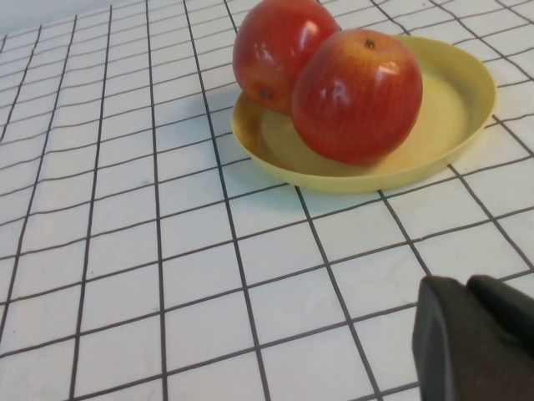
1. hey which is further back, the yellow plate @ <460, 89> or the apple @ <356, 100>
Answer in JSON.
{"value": "yellow plate"}
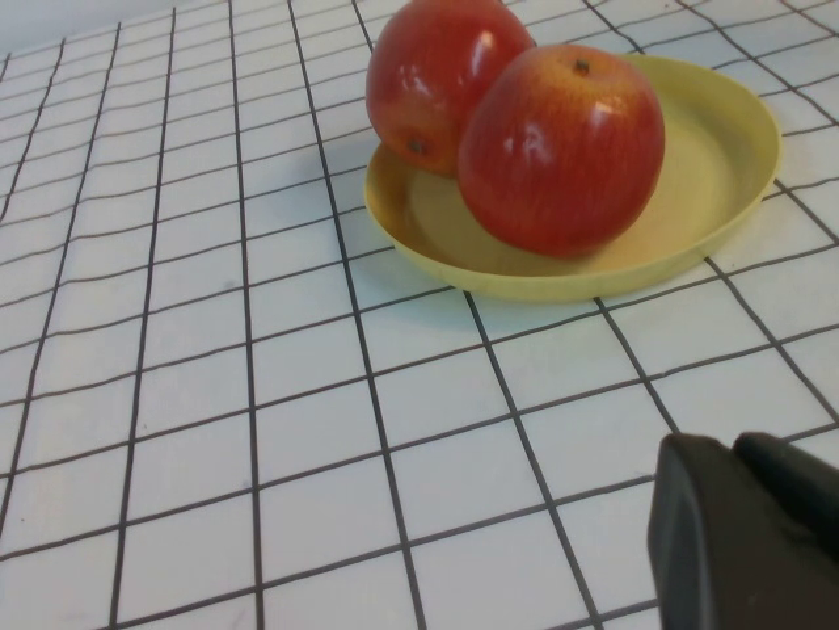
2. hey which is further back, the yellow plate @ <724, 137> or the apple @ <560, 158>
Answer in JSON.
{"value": "yellow plate"}
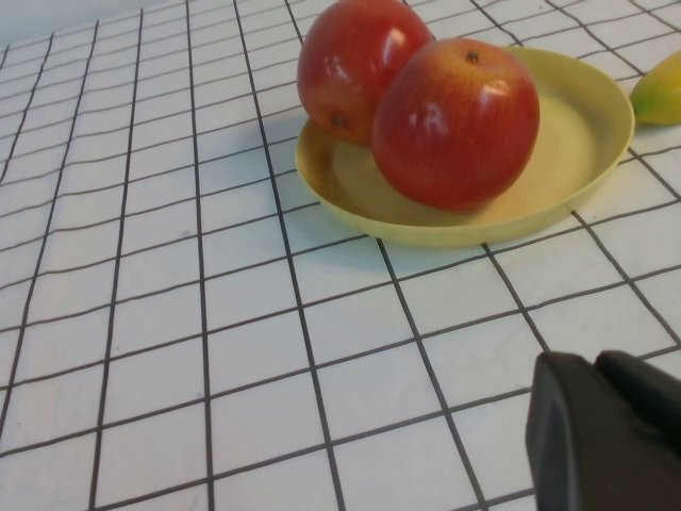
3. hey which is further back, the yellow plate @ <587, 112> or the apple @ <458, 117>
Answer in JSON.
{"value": "yellow plate"}
